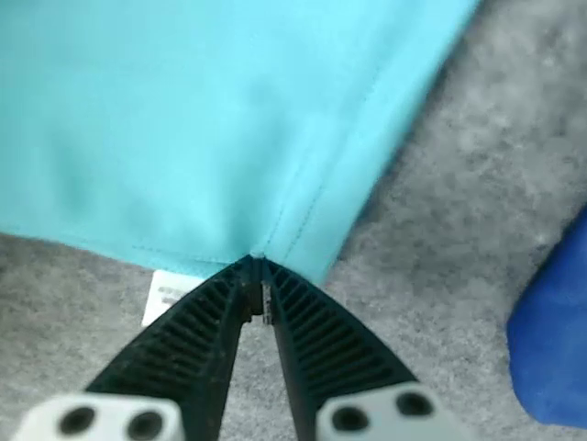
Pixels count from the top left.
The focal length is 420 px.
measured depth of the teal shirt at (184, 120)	11 cm.
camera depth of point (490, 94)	11 cm.
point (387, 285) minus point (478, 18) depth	3 cm.
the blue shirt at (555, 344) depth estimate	12 cm.
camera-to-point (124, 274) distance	14 cm.
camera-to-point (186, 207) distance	12 cm.
